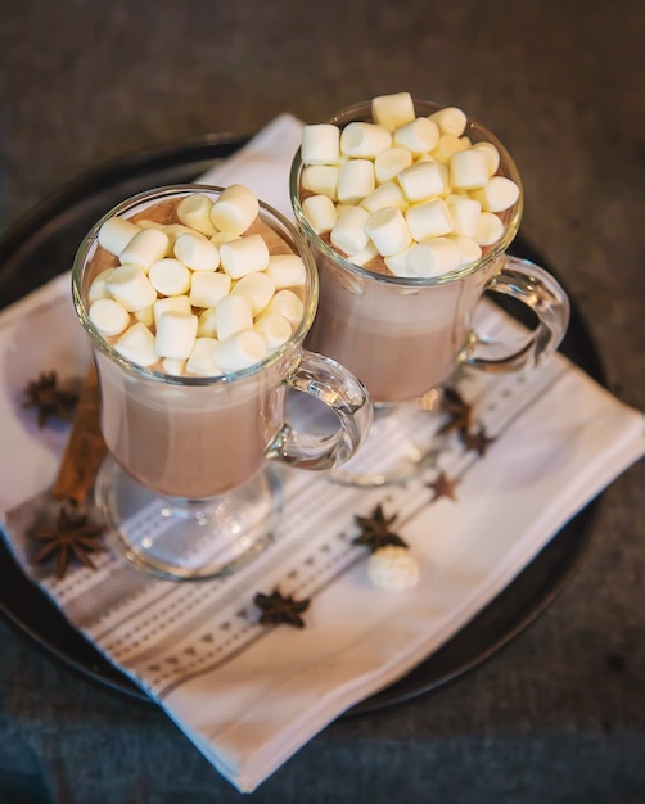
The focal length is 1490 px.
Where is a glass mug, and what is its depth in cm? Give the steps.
Location: (207, 432)
Edges: (188, 578), (219, 189)
Span in pixels = √((219 - 188)² + (578 - 189)²) = 390 px
Real span ≈ 13.8 cm
Depth = focal length × real span / span in pixels = 1490 × 13.8 / 390 = 52.7 cm
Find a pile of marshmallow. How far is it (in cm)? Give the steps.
Location: (404, 188)
Edges: (303, 165), (512, 206)
Span in pixels = √((512 - 303)² + (206 - 165)²) = 213 px
Real span ≈ 7.3 cm
Depth = focal length × real span / span in pixels = 1490 × 7.3 / 213 = 51.1 cm
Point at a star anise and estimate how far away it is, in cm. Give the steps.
Location: (68, 538)
Edges: (32, 560), (95, 523)
Span in pixels = √((95 - 32)² + (560 - 523)²) = 73 px
Real span ≈ 2.8 cm
Depth = focal length × real span / span in pixels = 1490 × 2.8 / 73 = 57.2 cm
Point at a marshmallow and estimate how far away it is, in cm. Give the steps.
Location: (240, 351)
Edges: (215, 360), (265, 343)
Span in pixels = √((265 - 215)² + (360 - 343)²) = 53 px
Real span ≈ 1.7 cm
Depth = focal length × real span / span in pixels = 1490 × 1.7 / 53 = 47.8 cm
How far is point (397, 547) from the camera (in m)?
0.573
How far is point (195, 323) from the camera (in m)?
0.468
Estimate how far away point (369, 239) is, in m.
0.502
